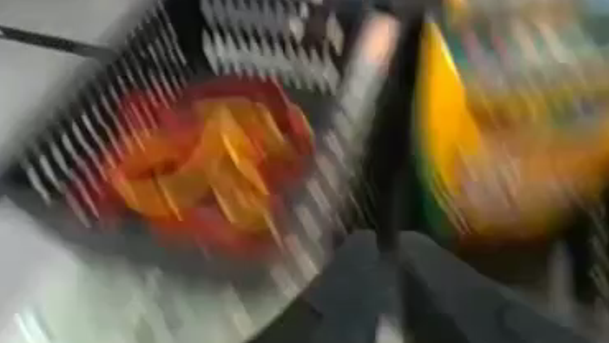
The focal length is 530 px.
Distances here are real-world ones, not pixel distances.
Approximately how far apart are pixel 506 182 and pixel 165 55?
0.590ft

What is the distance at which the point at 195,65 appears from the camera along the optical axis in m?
0.299

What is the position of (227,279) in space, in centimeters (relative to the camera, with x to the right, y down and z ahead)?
(-2.8, 3.9, 19.6)

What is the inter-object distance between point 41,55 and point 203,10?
1997 mm

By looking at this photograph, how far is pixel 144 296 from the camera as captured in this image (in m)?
0.217

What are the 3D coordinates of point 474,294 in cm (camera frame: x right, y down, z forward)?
(2.4, 1.7, 7.4)

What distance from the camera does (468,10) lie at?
16.1 centimetres

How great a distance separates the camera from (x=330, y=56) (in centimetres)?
27.9

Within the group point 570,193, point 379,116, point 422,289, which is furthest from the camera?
point 379,116

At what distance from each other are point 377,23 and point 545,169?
111mm

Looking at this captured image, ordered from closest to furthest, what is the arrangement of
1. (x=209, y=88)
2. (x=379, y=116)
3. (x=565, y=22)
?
(x=565, y=22)
(x=379, y=116)
(x=209, y=88)

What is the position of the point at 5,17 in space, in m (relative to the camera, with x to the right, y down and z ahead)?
(-1.196, -0.618, 2.199)

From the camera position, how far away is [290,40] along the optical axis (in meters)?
0.280

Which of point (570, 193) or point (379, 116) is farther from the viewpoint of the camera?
point (379, 116)

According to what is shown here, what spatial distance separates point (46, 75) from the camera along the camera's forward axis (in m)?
1.948

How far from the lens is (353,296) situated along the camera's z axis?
7.5 centimetres

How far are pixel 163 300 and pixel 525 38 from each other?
164 millimetres

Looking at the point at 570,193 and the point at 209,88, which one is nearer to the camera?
the point at 570,193

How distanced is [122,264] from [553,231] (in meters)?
0.177

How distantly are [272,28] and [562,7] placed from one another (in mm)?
154

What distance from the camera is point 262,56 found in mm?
290

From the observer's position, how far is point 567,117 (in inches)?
6.48
